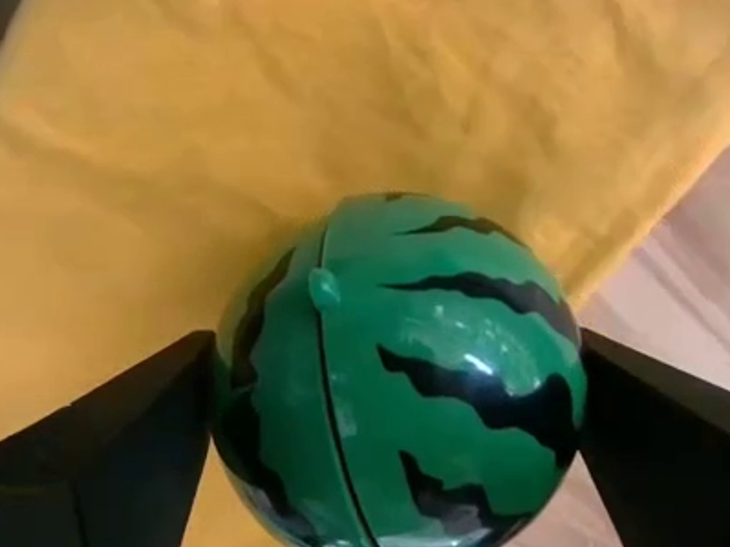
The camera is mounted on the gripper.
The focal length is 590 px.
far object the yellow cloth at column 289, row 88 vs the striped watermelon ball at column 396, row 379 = the yellow cloth
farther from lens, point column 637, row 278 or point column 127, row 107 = point column 637, row 278
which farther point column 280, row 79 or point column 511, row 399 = point column 280, row 79
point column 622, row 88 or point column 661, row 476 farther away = point column 622, row 88
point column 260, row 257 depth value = 0.12m
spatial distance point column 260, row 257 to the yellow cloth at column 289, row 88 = 0.04m
